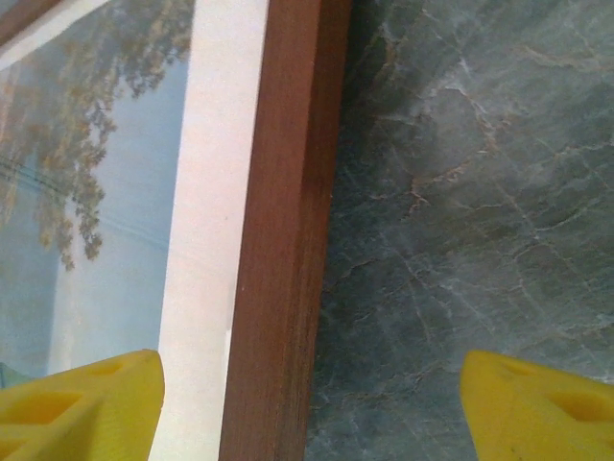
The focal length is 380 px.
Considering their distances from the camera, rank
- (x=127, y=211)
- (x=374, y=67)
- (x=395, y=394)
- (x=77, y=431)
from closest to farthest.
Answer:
(x=77, y=431), (x=374, y=67), (x=395, y=394), (x=127, y=211)

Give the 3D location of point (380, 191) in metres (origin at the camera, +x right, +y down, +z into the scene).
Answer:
(0.028, -0.014, 0.150)

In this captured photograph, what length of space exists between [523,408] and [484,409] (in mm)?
16

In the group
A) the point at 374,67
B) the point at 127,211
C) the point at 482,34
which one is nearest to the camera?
the point at 482,34

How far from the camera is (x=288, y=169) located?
0.398 feet

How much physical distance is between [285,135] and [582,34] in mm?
89

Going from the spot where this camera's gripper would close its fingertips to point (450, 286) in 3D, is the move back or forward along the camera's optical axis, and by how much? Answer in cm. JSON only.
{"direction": "forward", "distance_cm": 4.7}

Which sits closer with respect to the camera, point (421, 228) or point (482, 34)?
point (482, 34)

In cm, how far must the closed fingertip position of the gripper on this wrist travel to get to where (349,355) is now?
9.0

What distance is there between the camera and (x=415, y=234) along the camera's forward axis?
0.145 metres

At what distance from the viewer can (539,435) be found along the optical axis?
6.3 cm

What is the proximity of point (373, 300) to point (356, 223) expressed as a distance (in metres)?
0.034

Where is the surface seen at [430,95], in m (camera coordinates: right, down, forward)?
(0.042, -0.046, 0.130)

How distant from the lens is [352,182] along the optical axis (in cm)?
15.7

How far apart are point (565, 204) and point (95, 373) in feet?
0.436

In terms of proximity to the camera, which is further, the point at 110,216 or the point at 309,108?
the point at 110,216

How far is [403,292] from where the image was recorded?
0.153 metres

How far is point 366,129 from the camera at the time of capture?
0.148 m

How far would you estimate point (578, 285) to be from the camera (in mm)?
116

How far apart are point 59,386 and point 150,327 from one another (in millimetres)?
149

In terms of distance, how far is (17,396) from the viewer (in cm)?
6.9

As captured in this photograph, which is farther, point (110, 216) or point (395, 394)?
point (110, 216)

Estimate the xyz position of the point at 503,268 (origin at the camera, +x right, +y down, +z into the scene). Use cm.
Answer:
(6.6, 1.4, 12.8)

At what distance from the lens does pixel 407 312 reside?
0.154 meters

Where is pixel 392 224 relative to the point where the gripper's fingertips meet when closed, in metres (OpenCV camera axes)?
(0.032, -0.036, 0.056)

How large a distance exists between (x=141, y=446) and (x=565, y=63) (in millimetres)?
148

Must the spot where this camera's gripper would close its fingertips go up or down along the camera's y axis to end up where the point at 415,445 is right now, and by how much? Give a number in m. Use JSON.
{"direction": "down", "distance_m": 0.061}
